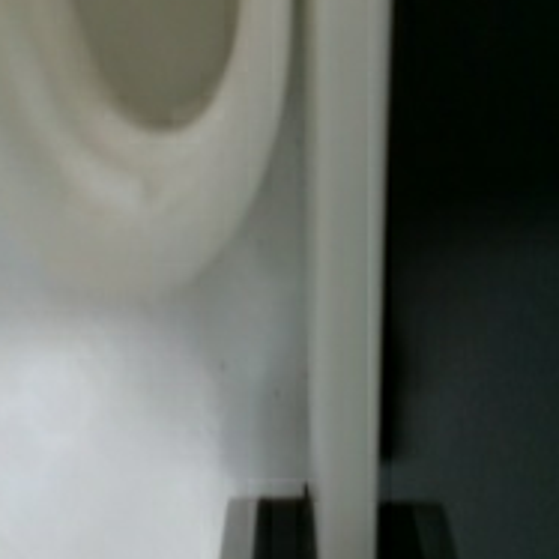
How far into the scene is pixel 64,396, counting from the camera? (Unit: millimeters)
Its depth is about 87 millimeters.
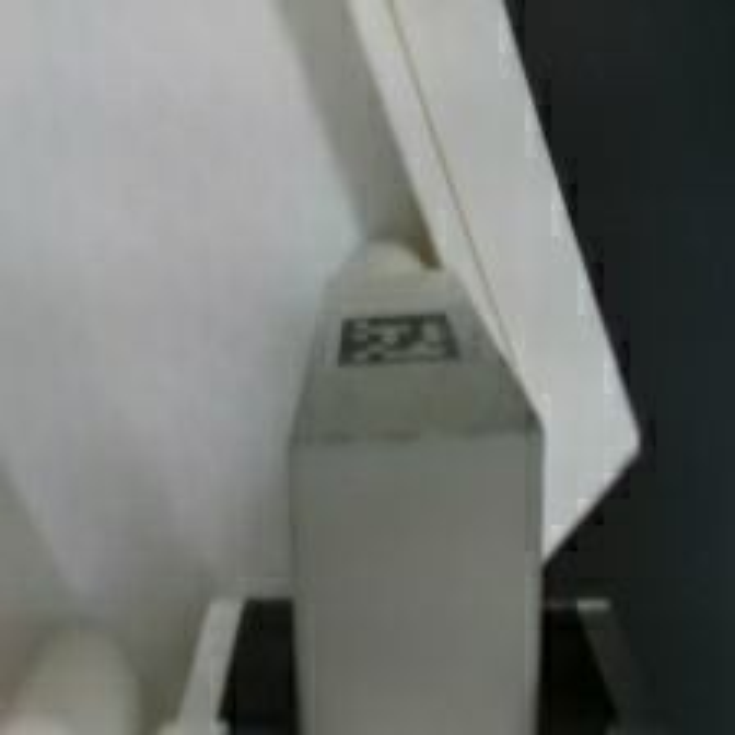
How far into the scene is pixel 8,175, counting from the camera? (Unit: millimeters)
Its depth is about 140 millimeters.
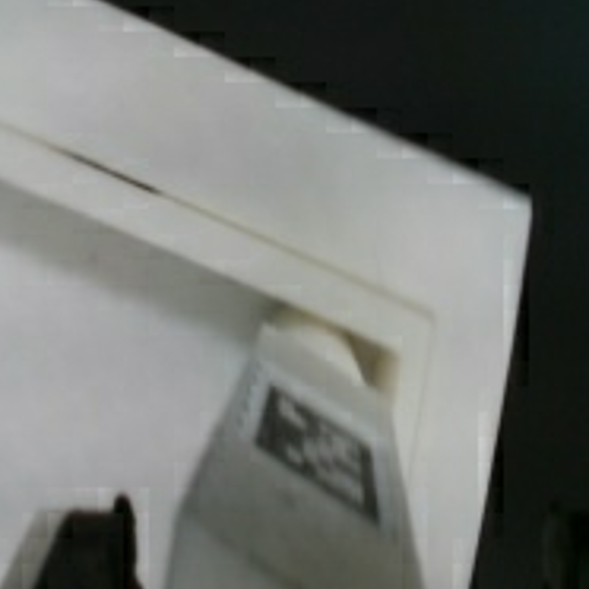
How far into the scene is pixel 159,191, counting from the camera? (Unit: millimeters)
Its depth is about 118 millimeters.
